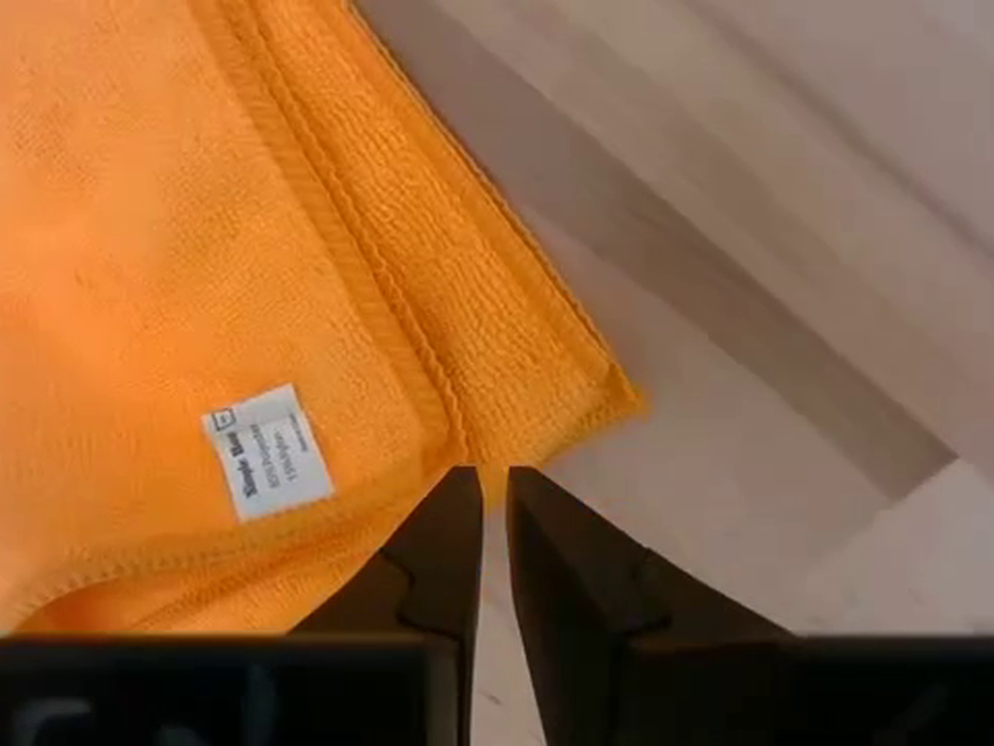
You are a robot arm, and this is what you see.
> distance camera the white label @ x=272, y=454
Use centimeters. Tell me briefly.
The white label @ x=272, y=454 has a depth from the camera of 14.2cm.
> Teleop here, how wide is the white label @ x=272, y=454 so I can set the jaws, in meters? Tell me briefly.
Side to side, the width of the white label @ x=272, y=454 is about 0.021m.
